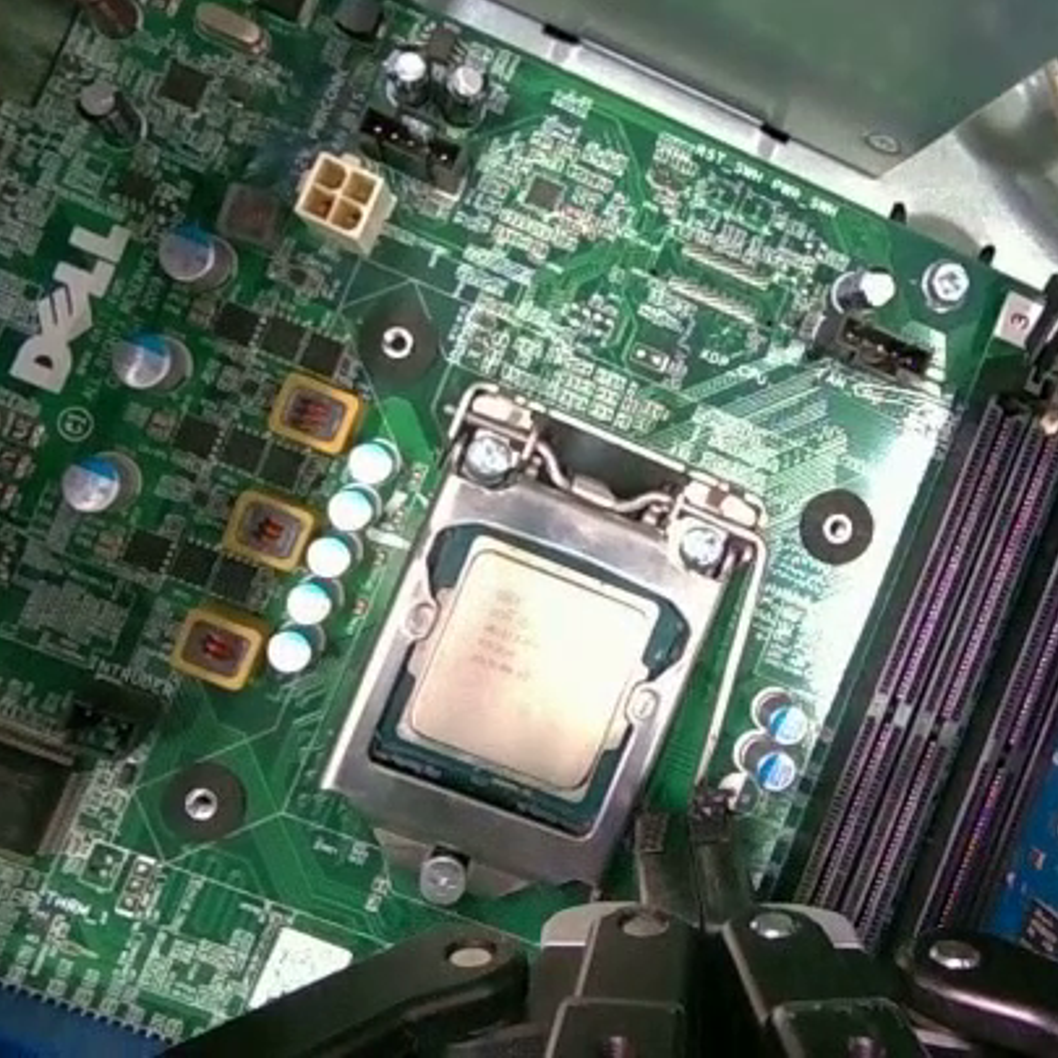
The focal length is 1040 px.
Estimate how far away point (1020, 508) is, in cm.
16.6
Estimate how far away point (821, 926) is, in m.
0.112
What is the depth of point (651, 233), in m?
0.164
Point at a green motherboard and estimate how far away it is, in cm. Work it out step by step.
Pixel: (609, 267)
Endpoints: (65, 1001), (504, 44)
Span in pixels = sqrt((504 - 65)^2 + (1001 - 44)^2) = 1053 px
True span ≈ 15.9 cm
Distance from the camera = focal length * true span / span in pixels = 1040 * 15.9 / 1053 = 15.7 cm
